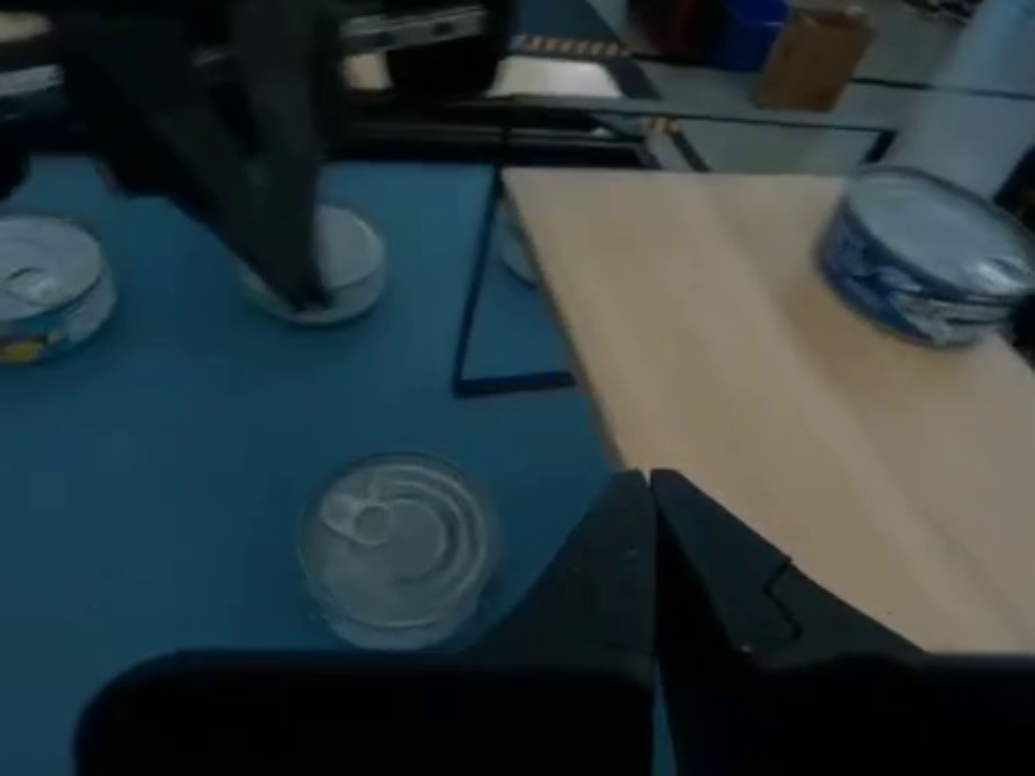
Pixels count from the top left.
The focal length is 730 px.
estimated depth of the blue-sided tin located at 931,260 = 27.7 cm
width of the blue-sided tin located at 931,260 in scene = 7.7 cm
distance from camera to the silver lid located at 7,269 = 35.5 cm
